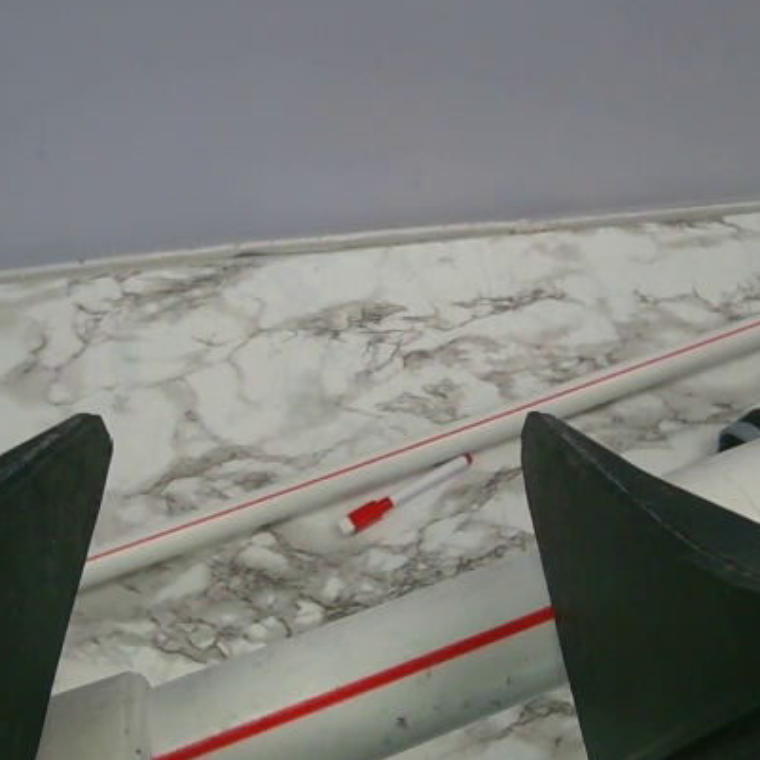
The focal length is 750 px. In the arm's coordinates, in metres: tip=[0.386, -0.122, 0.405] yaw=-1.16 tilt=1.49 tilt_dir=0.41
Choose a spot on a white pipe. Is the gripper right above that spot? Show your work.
White pipe: at (194, 531)
Where the gripper would land: (335, 719)
Error right in the picture ≈ -0.102 m
Error up in the picture ≈ 0.120 m
Picture right, in the arm's axes = (cos(yaw), sin(yaw)) = (cos(-1.16), sin(-1.16)) = (0.399, -0.917)
Picture up, in the arm's axes = (-sin(yaw), cos(yaw)) = (0.917, 0.399)
Move = error right × picture right + error up × picture up = -0.102 × (0.399, -0.917) + 0.120 × (0.917, 0.399) = (0.069, 0.141) m
Target = tip + move = (0.386, -0.122) + (0.069, 0.141) = (0.455, 0.019) m
Length of the move = √(0.069² + 0.141²) = 0.157 m
Lined up (within 0.02 m)? 0.157 ≥ 0.02, so no
